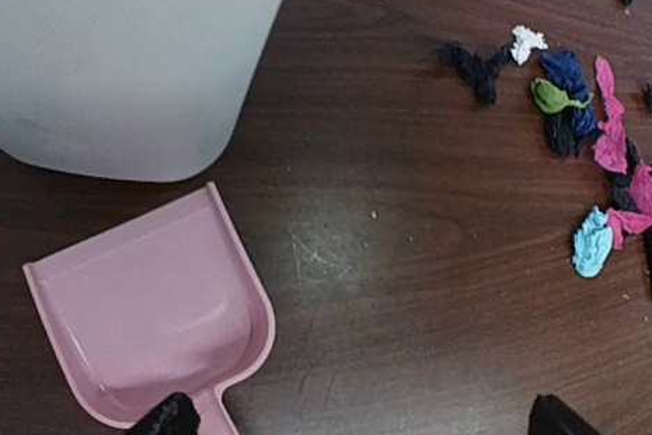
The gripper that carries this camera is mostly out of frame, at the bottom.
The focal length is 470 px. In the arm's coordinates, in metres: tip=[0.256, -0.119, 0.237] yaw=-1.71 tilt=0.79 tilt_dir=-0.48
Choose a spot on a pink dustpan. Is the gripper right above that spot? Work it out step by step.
Pink dustpan: at (152, 313)
Going straight down, the gripper lands at: (259, 359)
Gap right in the image ≈ -0.069 m
Gap up in the image ≈ 0.024 m
Image right, in the arm's axes = (cos(yaw), sin(yaw)) = (cos(-1.71), sin(-1.71)) = (-0.139, -0.990)
Image up, in the arm's axes = (-sin(yaw), cos(yaw)) = (0.990, -0.139)
Move = gap right × image right + gap up × image up = -0.069 × (-0.139, -0.990) + 0.024 × (0.990, -0.139) = (0.033, 0.065) m
New position = tip + move = (0.256, -0.119) + (0.033, 0.065) = (0.289, -0.054) m
Length of the move = √(0.033² + 0.065²) = 0.073 m
Lined up (within 0.02 m)? 0.073 ≥ 0.02, so no
